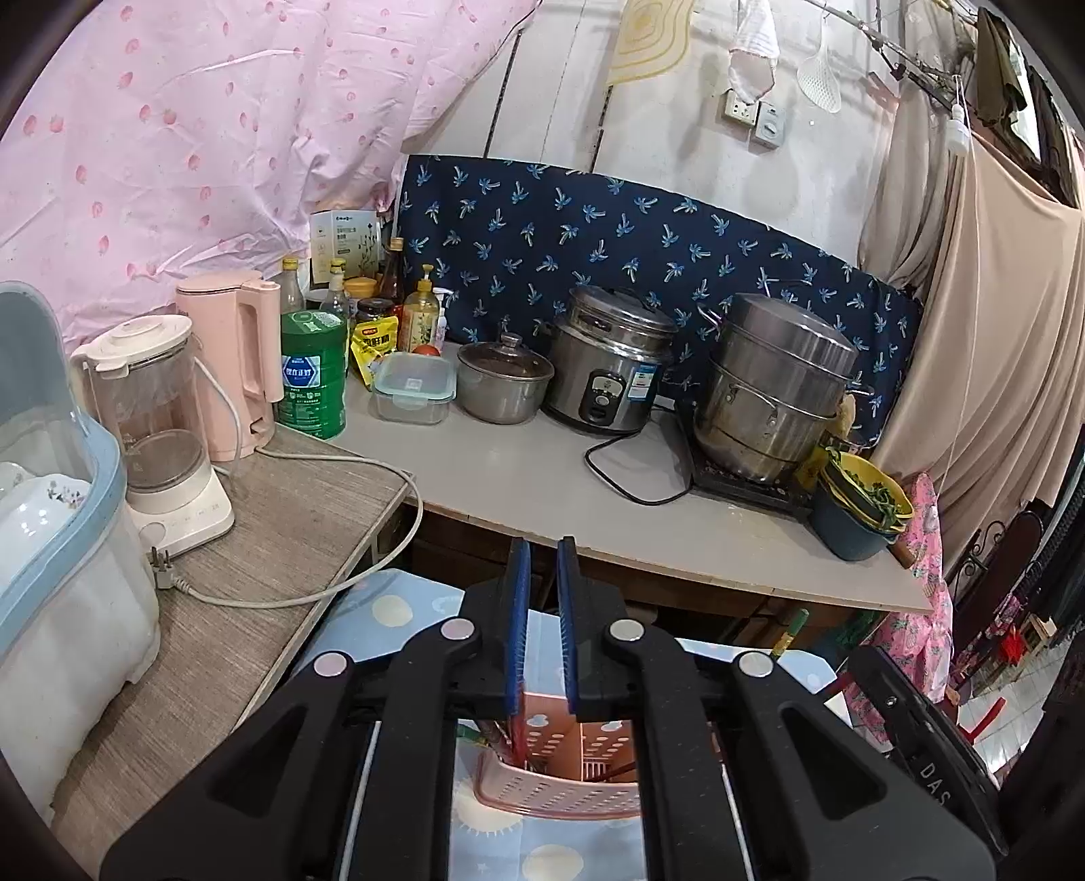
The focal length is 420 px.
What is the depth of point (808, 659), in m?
0.46
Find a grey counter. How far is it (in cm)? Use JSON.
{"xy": [542, 488], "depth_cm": 64.8}
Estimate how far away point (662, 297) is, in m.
0.94
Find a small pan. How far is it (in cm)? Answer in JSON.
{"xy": [502, 379], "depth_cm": 74.2}
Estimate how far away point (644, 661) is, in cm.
6.7
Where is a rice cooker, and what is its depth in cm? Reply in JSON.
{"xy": [603, 366], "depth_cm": 75.9}
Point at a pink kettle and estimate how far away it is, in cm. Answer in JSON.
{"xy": [234, 358], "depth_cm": 41.2}
